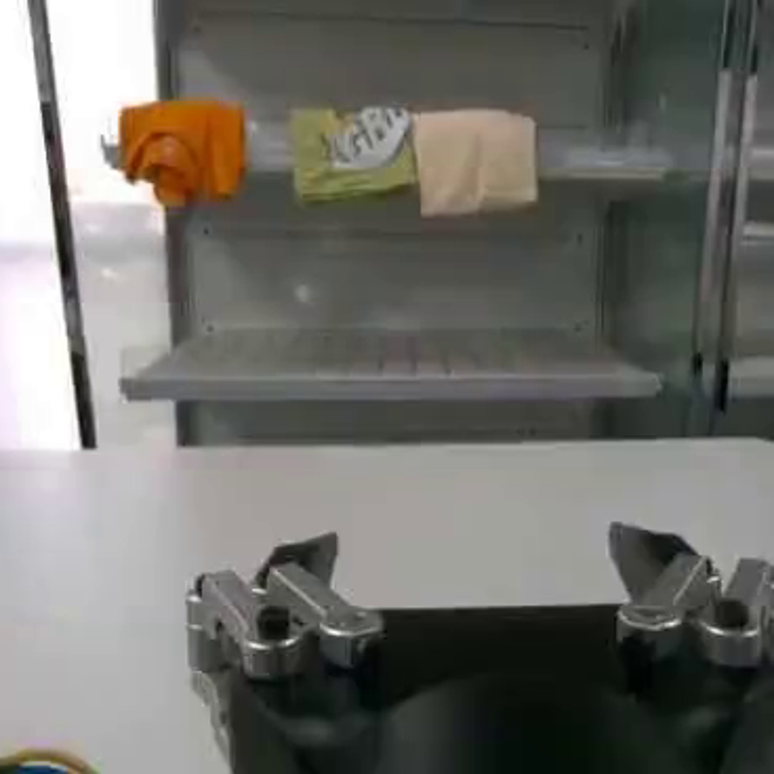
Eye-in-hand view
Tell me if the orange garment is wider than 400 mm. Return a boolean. False
